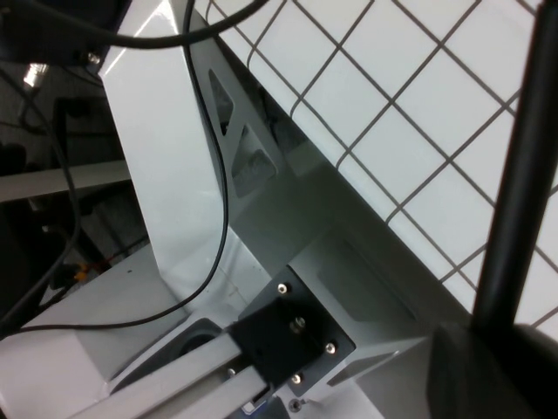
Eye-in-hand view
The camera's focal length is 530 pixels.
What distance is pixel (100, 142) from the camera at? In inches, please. 64.7 in
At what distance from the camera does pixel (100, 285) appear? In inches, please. 23.0 in
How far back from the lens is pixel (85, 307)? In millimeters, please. 559 mm
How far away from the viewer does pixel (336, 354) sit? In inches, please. 13.8 in
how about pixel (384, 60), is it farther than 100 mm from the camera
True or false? true
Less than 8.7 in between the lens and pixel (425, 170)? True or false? false
